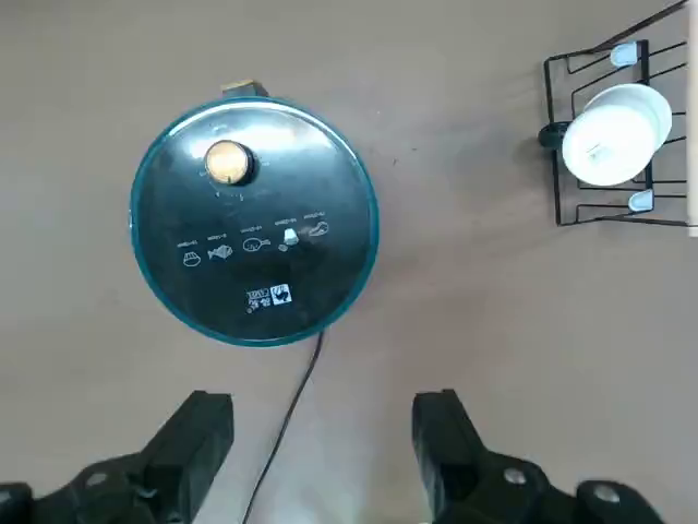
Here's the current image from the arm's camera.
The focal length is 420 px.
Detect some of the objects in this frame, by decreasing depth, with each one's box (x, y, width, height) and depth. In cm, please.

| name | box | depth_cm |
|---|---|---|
| black wire rack | [539, 0, 149, 227] | 59.3 |
| white cup | [562, 84, 110, 103] | 43.8 |

